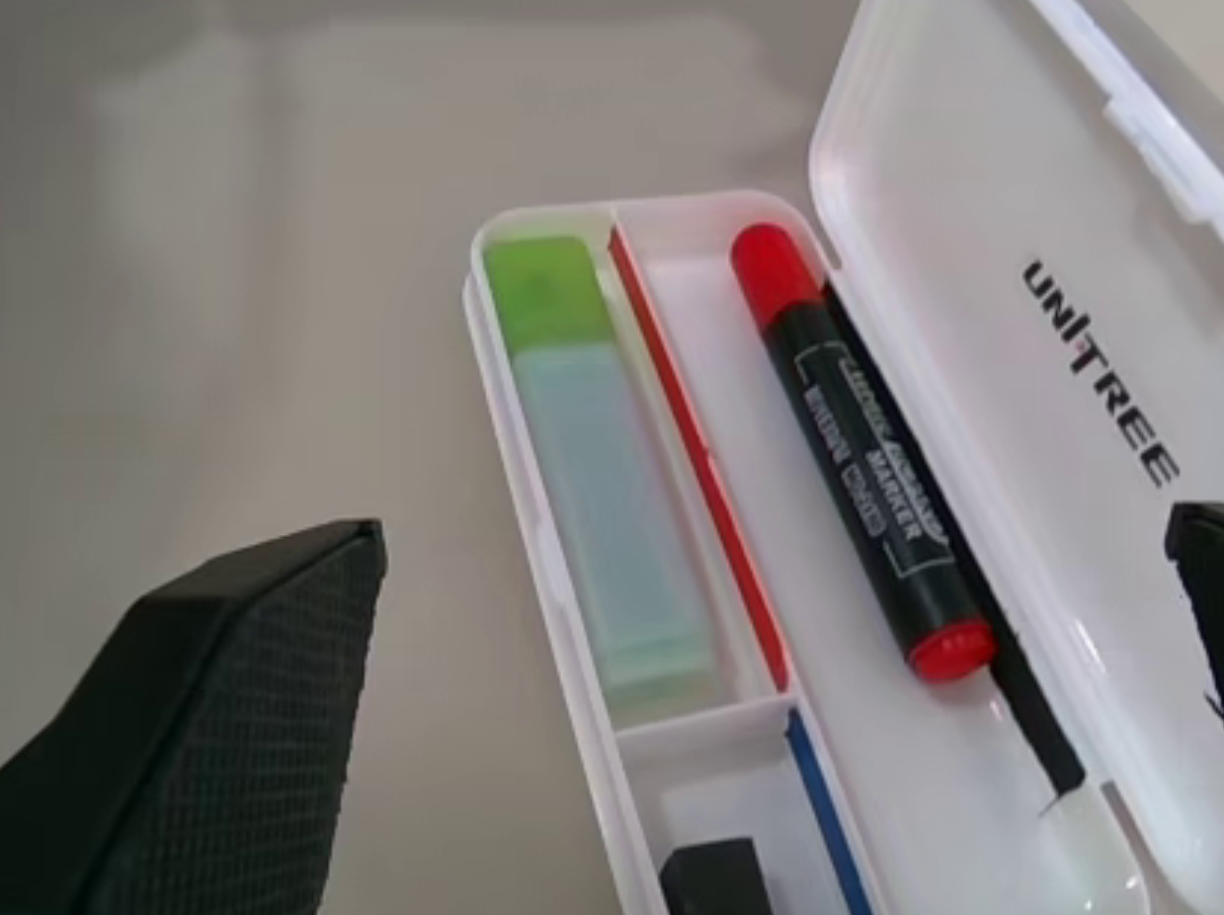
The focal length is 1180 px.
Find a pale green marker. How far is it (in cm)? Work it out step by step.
Location: (612, 504)
Opposite edges: (546, 481), (657, 450)
Apparent size = √((657 - 546)² + (481 - 450)²) = 115 px
Actual size ≈ 2.6 cm
Depth = focal length · actual size / apparent size = 1180 · 2.6 / 115 = 26.7 cm
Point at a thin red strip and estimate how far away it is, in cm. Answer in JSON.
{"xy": [620, 247], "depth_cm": 28.7}
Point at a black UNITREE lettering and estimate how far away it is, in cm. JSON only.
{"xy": [1074, 327], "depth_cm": 22.2}
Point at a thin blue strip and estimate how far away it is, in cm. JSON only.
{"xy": [798, 732], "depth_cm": 22.4}
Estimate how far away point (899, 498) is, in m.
0.245
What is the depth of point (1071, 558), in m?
0.229
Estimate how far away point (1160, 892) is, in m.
0.223
